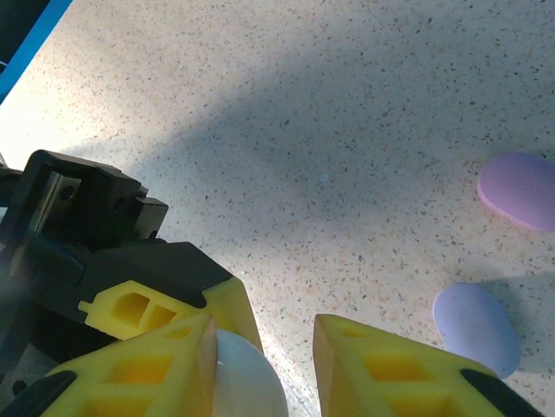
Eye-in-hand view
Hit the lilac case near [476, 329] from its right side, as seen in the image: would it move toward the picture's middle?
Yes

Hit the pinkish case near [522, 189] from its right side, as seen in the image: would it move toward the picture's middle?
Yes

